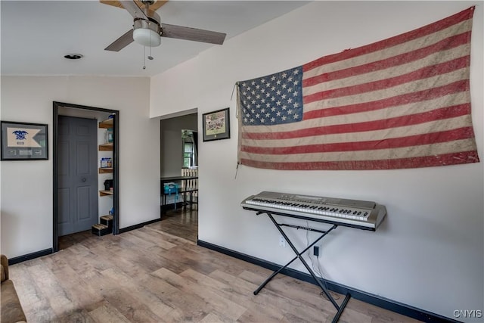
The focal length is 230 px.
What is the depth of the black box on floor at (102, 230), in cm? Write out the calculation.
Endpoints: (91, 231), (110, 228)
Actual span: about 32.3 cm
Apparent span = sqrt((110 - 91)^2 + (231 - 228)^2) = 19 px
Depth = focal length * actual span / apparent span = 230 * 32.3 / 19 = 391.0 cm
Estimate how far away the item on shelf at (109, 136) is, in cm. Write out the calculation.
Endpoints: (108, 128), (109, 143)
Actual span: about 27.7 cm
Apparent span = sqrt((109 - 108)^2 + (143 - 128)^2) = 15 px
Depth = focal length * actual span / apparent span = 230 * 27.7 / 15 = 424.7 cm
